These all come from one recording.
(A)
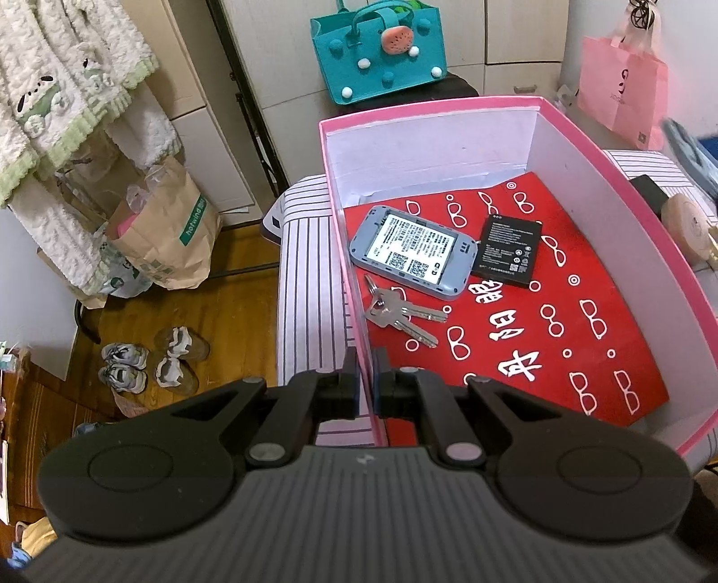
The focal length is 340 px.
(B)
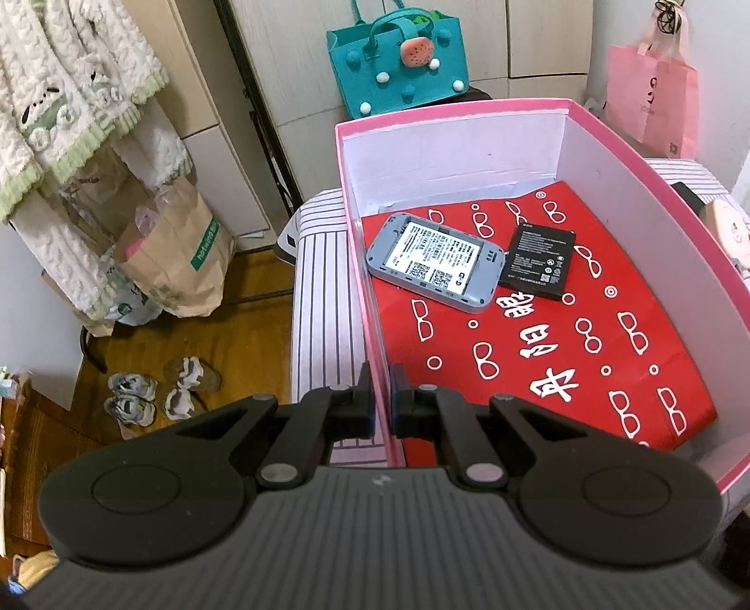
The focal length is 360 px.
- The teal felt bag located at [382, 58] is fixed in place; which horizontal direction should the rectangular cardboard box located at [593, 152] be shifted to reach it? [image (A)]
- Left.
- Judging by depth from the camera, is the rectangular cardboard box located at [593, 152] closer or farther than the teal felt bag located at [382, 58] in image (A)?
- Closer.
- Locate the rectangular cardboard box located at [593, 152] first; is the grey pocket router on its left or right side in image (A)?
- Left.
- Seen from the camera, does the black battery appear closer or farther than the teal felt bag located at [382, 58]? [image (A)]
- Closer.
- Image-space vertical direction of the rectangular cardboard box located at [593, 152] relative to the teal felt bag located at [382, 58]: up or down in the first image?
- Down.
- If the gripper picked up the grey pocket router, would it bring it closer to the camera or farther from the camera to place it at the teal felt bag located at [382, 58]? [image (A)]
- Farther.
